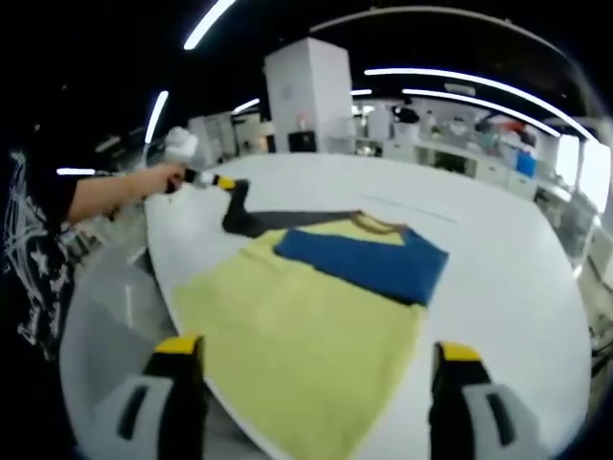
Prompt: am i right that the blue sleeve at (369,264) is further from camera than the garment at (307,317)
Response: yes

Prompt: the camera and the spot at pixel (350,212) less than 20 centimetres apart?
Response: no

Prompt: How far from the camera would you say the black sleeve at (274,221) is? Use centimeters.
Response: 48.6 centimetres

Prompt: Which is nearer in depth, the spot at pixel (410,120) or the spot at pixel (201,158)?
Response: the spot at pixel (410,120)

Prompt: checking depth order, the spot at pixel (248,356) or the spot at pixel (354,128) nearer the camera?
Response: the spot at pixel (248,356)

